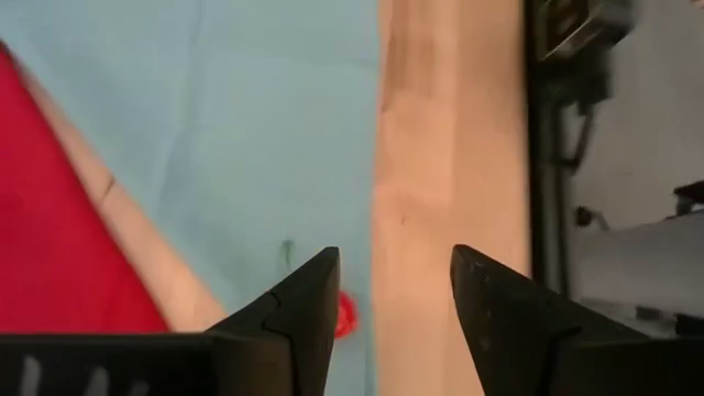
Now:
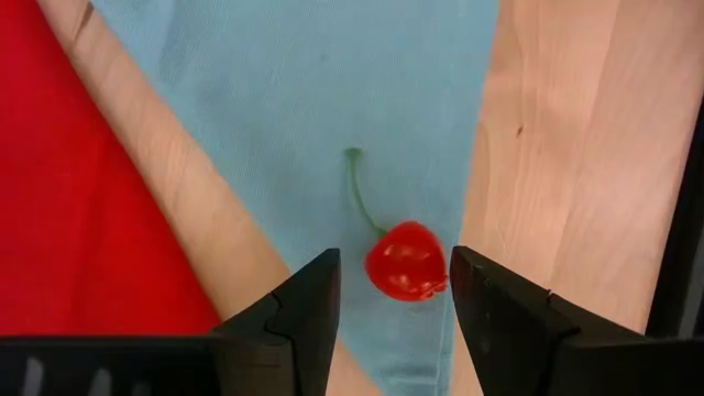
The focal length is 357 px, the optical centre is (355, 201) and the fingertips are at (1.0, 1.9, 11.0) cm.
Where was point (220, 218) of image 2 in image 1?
[198, 309]
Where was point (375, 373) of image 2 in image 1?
out of view
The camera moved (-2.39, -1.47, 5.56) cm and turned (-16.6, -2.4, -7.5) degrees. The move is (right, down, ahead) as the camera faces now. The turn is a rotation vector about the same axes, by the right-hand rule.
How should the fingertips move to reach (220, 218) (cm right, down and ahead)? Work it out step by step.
Same point in image 1: (198, 309)
Lens distortion: small
With the camera's turn undone = (198, 309) rotated by (16.6, 2.4, 7.5) degrees = (215, 183)
Disparity in y = 183 - 218 = -35 px
Pixels from centre = 183 - 201 = -18 px
Depth = (focal length * move down - pixels from centre * move ahead) / disparity = (357 * (-1.47) - (-18) * 5.56) / (-35) = (-524.79 - (-100.08)) / (-35) = -424.71 / (-35) = 12.1 cm
Right of the camera = (x - centre x) * depth / focal length = (220 - 355) * 12.1 / 357 = -4.6 cm
Down from the camera = (y - centre y) * depth / focal length = (218 - 201) * 12.1 / 357 = 0.6 cm
From the fingertips = (right, down, depth) - fingertips = (-4.6, 0.6, 12.1) - (1.0, 1.9, 11.0) = (-5.6, -1.3, 1.1) cm
Would closing now pinch that exact spot? no
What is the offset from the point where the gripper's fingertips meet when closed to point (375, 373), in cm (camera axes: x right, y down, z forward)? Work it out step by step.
Same point in image 1: out of view, so can't triangulate
Depth ~ 11.1 cm
Right of the camera = (x - centre x) * depth / focal length = (375 - 355) * 11.1 / 357 = 0.6 cm
Down from the camera = (y - centre y) * depth / focal length = (373 - 201) * 11.1 / 357 = 5.3 cm
From the fingertips = (right, down, depth) - fingertips = (0.6, 5.3, 11.1) - (1.0, 1.9, 11.0) = (-0.4, 3.4, 0.1) cm
Would closing now pinch that exact spot? no
